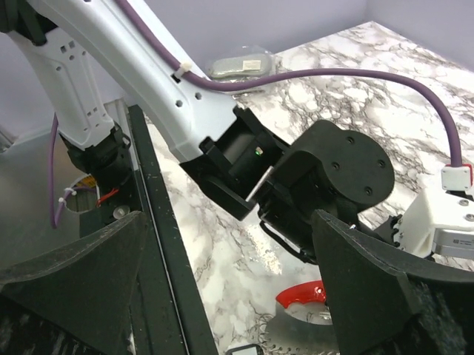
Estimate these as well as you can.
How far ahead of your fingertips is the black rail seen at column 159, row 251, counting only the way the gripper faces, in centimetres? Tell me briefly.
I'd say 13.1 cm.
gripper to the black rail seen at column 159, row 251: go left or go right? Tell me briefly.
Left, no doubt.
